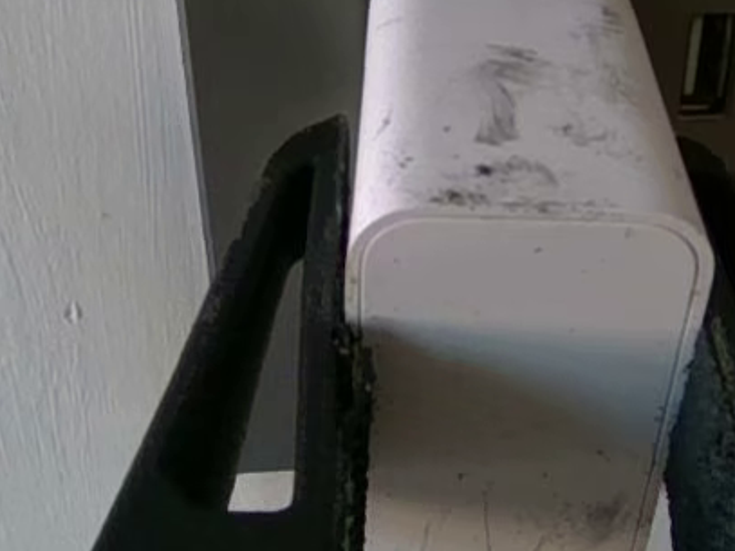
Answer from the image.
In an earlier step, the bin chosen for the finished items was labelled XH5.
Input: what depth is pixel 100,232 at
I need it in centimeters. Just the number.
Output: 15.9
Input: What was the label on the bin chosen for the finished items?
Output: The bin was labelled XH5.
Input: Does pixel 217,114 lie farther from the camera than pixel 360,398?
Output: yes
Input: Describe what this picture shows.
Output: A smudged white block with rounded edges sits between the black fingers of a gripper, with a pale surface to the left and a dark grey area behind.
Input: I need to know which is nearer the camera, the white adapter at 526,268 or pixel 165,114.
Output: white adapter at 526,268
Input: How far from the camera would you say pixel 85,53 is? I need it in centimeters. Just the number.
Output: 14.4
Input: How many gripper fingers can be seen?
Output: There are two gripper fingers in view.
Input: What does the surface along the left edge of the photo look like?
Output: White, with a painted wood-like grain
